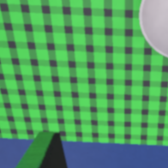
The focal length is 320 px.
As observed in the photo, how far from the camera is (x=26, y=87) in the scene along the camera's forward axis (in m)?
0.517

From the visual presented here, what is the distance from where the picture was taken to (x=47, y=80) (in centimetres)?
50.2

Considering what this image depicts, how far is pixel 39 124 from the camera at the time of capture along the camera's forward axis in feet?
1.823

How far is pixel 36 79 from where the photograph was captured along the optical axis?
0.505m

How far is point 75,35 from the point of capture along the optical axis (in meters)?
0.450

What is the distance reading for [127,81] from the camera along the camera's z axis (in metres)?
0.475
